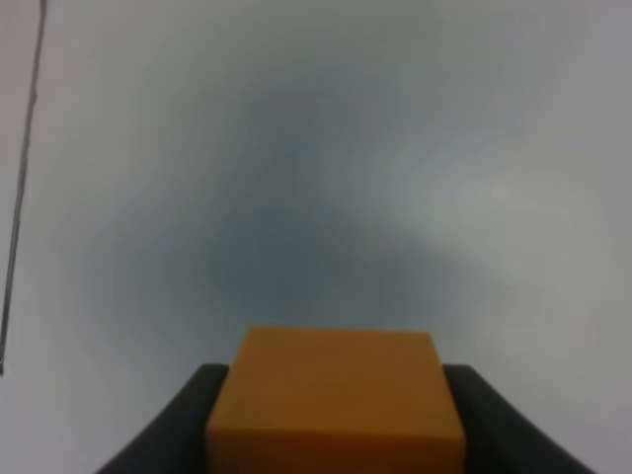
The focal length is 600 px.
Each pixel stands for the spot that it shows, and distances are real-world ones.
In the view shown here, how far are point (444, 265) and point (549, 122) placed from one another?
0.07m

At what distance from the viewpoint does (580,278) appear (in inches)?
10.22

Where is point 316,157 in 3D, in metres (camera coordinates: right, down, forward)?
(0.001, -0.034, 0.269)

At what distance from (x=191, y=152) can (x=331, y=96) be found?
2.64 inches

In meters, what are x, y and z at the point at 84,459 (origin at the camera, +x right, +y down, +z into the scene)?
(-0.111, 0.109, 0.293)

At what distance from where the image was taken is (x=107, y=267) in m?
0.28

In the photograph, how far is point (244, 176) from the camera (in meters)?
0.27

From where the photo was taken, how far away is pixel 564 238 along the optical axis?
0.857 feet

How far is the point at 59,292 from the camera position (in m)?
0.28

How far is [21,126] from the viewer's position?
0.27 metres

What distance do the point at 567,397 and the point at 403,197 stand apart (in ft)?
0.36

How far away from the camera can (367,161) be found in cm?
26.7

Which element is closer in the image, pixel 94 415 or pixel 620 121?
pixel 620 121

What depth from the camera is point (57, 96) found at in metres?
0.27

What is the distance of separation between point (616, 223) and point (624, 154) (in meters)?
0.03

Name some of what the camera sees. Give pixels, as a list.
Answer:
- small matte orange cube (336, 400)
